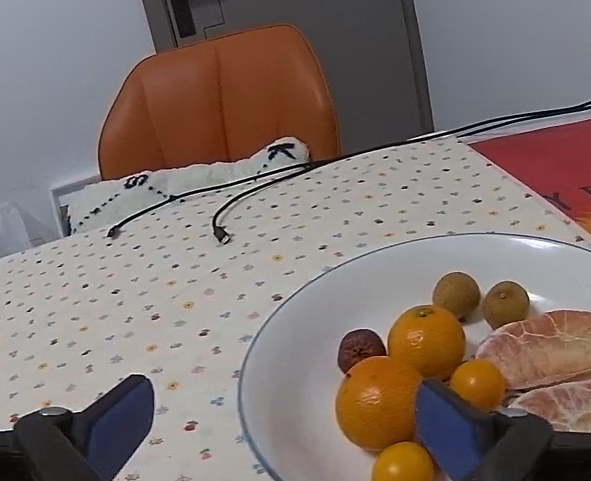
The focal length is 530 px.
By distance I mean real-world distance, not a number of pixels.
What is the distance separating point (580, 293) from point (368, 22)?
1.657 metres

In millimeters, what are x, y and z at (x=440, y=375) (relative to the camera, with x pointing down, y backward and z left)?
(64, -242, -70)

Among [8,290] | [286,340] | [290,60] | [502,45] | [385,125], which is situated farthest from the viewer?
[385,125]

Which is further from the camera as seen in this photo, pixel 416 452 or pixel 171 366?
pixel 171 366

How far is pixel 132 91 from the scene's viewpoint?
99.2 centimetres

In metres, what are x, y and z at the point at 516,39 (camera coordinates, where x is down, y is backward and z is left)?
(-0.501, -1.174, -0.549)

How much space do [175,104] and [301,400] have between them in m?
0.851

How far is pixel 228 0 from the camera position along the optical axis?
1613mm

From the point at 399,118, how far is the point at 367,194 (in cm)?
146.1

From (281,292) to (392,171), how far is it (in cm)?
22.4

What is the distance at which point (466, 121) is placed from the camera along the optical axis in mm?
1594

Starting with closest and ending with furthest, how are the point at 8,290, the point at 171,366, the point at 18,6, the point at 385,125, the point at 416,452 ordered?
the point at 416,452 → the point at 171,366 → the point at 8,290 → the point at 18,6 → the point at 385,125

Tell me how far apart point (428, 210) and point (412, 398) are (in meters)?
0.261

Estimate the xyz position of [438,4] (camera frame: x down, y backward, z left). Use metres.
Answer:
(-0.748, -1.527, -0.454)

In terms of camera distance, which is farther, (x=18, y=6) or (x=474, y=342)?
(x=18, y=6)

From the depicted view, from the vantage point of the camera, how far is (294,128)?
90.6 centimetres

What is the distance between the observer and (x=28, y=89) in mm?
1607

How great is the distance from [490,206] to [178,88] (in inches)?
28.90

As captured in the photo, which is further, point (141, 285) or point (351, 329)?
point (141, 285)

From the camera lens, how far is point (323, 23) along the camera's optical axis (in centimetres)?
169.6

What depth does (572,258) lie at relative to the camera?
26.8 centimetres

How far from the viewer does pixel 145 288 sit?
427 mm

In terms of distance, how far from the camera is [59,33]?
5.115 feet
